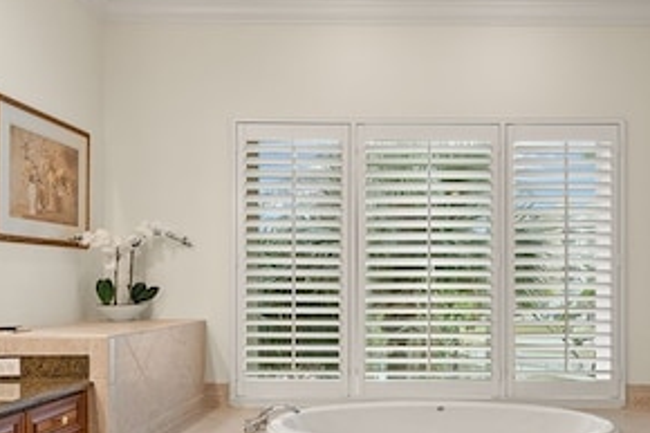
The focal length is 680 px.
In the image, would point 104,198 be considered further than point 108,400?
Yes

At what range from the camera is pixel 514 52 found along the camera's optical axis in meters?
3.71

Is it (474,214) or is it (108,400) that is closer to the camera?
(108,400)

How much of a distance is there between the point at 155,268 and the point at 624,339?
103 inches

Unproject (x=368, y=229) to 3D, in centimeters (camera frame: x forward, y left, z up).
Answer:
(368, -25, -8)

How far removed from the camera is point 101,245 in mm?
3631

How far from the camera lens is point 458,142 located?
3.68 metres

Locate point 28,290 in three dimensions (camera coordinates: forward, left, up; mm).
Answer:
(3275, 1325, -356)

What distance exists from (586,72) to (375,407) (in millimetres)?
2143

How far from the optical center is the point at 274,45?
3.89 meters

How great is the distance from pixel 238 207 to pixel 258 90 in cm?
65

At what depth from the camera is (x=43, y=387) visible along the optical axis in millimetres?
2538

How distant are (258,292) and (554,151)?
1.79 m

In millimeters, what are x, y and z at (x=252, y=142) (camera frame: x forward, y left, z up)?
(3871, 372, 386)

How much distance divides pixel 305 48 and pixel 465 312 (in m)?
1.68

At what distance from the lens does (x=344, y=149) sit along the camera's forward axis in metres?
3.77

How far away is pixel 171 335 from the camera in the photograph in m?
3.31

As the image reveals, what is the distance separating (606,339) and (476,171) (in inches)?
45.5

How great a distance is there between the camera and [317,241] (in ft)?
12.2

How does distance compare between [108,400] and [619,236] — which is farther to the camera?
[619,236]

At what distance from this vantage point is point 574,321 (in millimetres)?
3472
